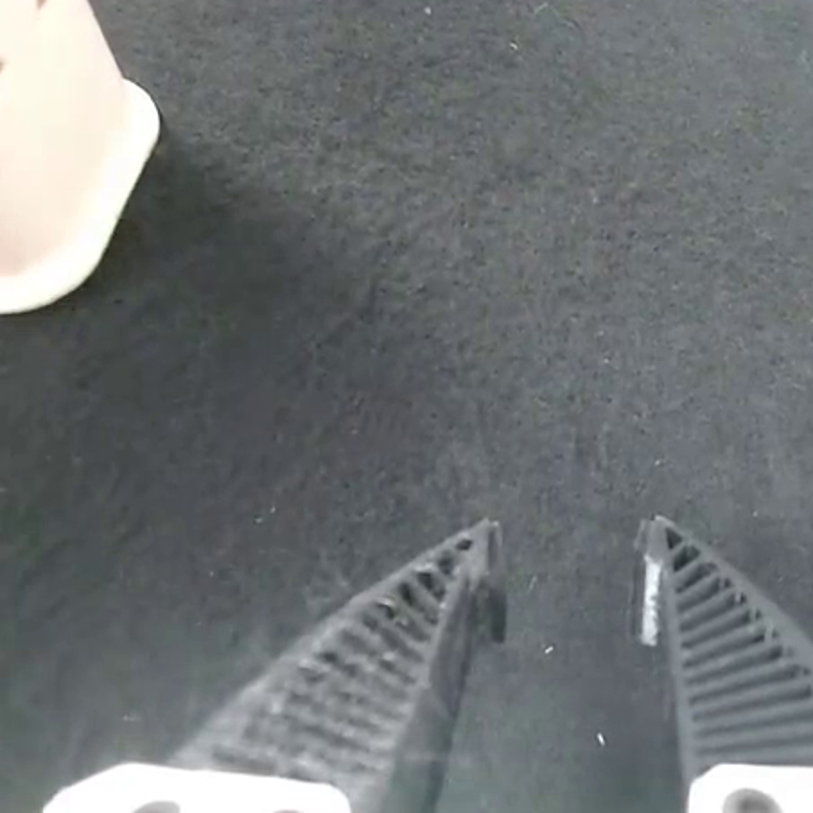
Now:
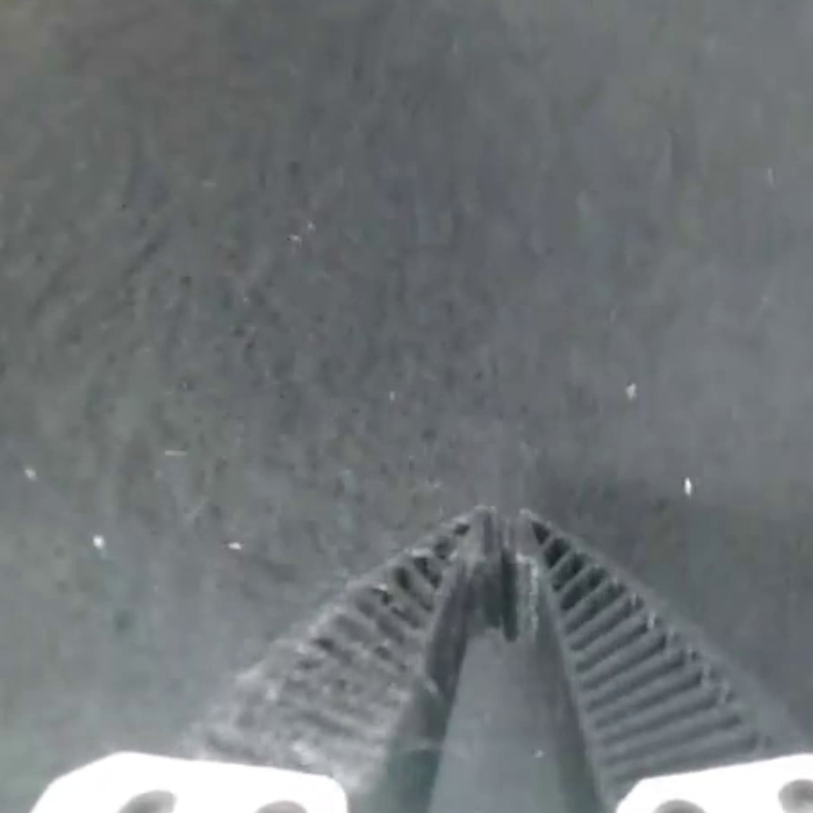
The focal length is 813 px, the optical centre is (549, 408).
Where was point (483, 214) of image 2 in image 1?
[421, 496]
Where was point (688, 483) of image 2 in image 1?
[599, 735]
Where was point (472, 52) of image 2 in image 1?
[416, 367]
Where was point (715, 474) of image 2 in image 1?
[623, 726]
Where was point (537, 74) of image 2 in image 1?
[468, 384]
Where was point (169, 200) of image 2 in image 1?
[150, 487]
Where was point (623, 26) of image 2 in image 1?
[536, 348]
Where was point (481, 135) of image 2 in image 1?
[421, 432]
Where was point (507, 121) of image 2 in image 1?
[442, 420]
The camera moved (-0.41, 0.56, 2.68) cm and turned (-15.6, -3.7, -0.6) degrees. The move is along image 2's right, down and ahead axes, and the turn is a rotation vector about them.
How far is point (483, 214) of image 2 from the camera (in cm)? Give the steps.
Match in image 1: (421, 496)
Lens distortion: small
Without the rotation = (421, 496) rotated by (15.6, 3.7, 0.6) degrees = (474, 272)
Disparity in y = 272 - 214 = 58 px
Pixels from centre = 272 - 408 = -136 px
Depth = (focal length * move down - pixels from centre * move ahead) / disparity = (813 * 0.56 - (-136) * 2.68) / 58 = (455.28 - (-364.48)) / 58 = 819.76 / 58 = 14.1 cm
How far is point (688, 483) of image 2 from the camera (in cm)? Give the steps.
Match in image 1: (599, 735)
Lens distortion: small
Without the rotation = (599, 735) rotated by (15.6, 3.7, 0.6) degrees = (645, 500)
Disparity in x = 645 - 688 = -43 px
Pixels from centre = 645 - 549 = 96 px
Depth = (focal length * move right - pixels from centre * move ahead) / disparity = (813 * (-0.41) - 96 * 2.68) / (-43) = (-333.33 - 257.28) / (-43) = -590.61 / (-43) = 13.7 cm
